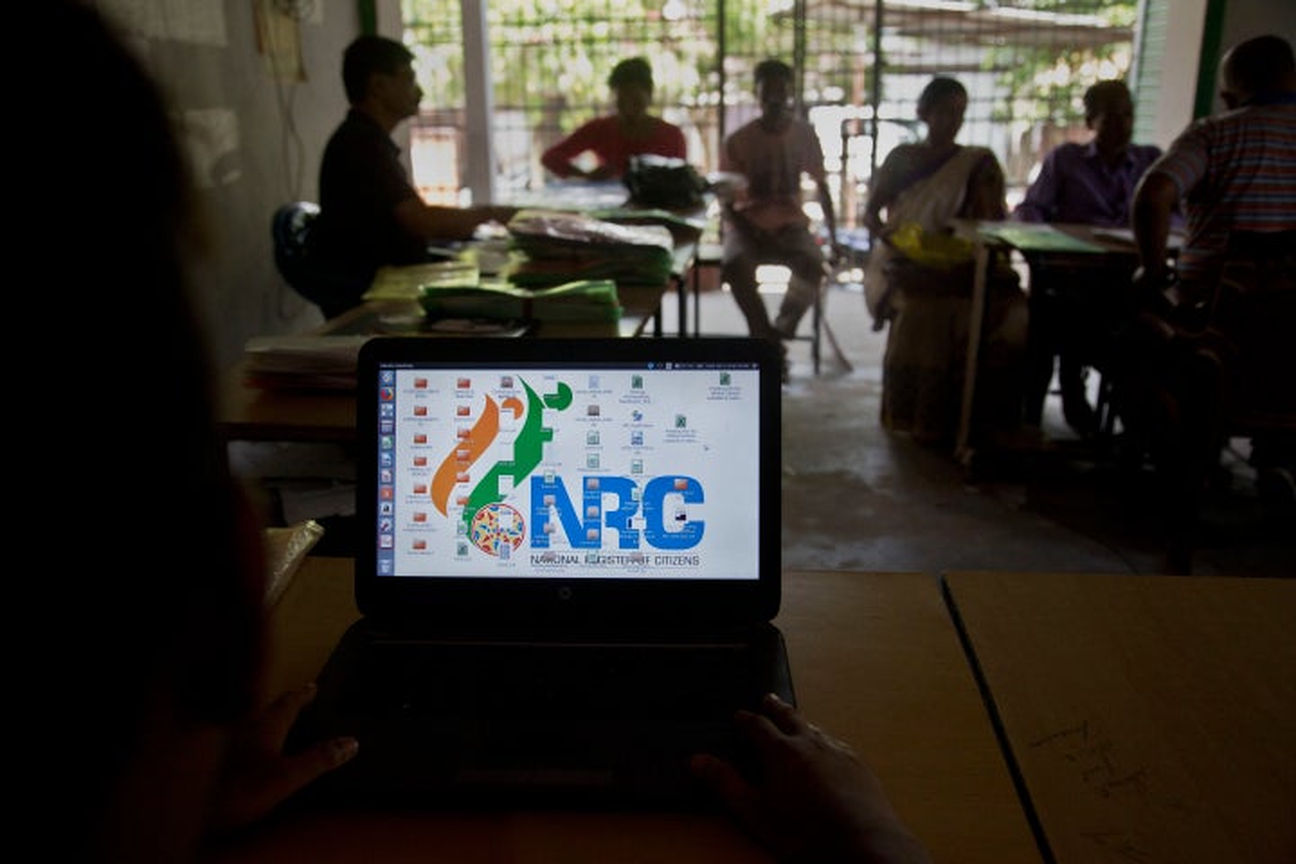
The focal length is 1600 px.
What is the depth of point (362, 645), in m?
1.253
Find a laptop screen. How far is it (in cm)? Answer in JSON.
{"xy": [569, 467], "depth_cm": 125.7}
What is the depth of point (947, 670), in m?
1.254
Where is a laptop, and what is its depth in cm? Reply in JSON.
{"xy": [557, 571], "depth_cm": 125.6}
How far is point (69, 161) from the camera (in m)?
0.868
